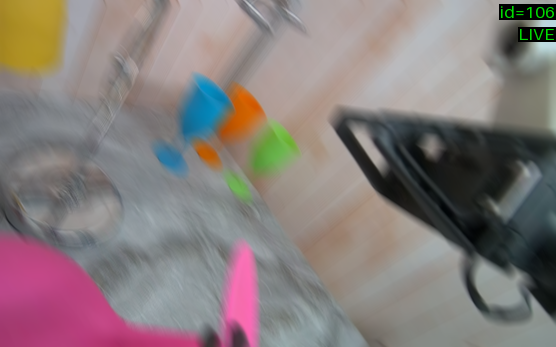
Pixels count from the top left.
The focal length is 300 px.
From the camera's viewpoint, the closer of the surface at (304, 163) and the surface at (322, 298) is the surface at (322, 298).
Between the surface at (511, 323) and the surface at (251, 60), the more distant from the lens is the surface at (251, 60).
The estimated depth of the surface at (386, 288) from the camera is 29.6 in.
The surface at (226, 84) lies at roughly 33.3 in from the camera.
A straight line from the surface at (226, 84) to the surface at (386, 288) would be 25.3 in long.
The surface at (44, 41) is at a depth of 9.6 in.
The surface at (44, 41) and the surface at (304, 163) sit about 25.2 in from each other.
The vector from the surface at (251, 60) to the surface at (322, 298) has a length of 23.3 in.
